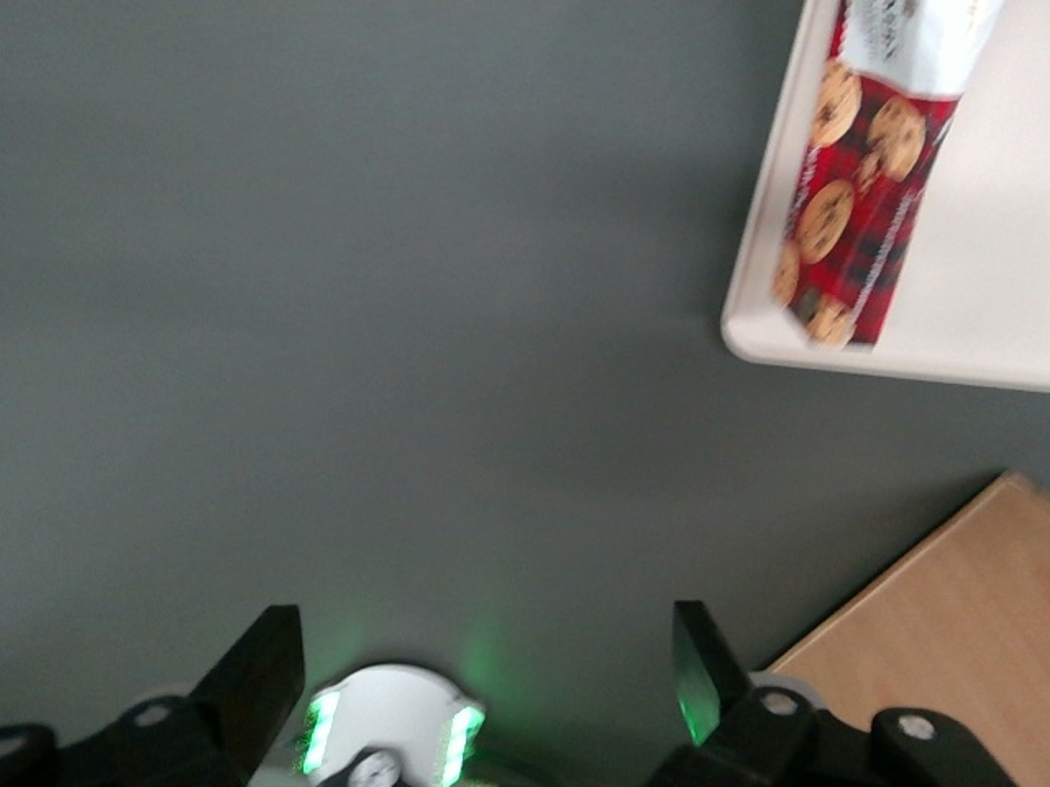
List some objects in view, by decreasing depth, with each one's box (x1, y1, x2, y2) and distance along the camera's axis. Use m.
1. brown wooden box: [771, 474, 1050, 787], 0.477 m
2. white tray: [722, 0, 1050, 390], 0.445 m
3. red cookie package: [773, 0, 1004, 348], 0.328 m

